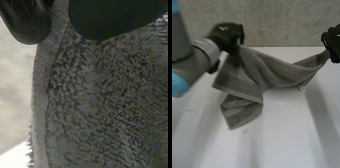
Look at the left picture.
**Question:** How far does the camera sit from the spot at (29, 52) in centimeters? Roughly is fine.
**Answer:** 65

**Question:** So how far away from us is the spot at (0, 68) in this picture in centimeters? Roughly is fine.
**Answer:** 63

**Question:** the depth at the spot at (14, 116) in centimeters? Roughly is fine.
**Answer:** 66

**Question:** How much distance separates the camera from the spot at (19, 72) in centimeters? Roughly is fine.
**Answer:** 65

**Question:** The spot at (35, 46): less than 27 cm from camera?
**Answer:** no

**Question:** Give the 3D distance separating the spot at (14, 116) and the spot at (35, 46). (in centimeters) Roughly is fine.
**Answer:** 14

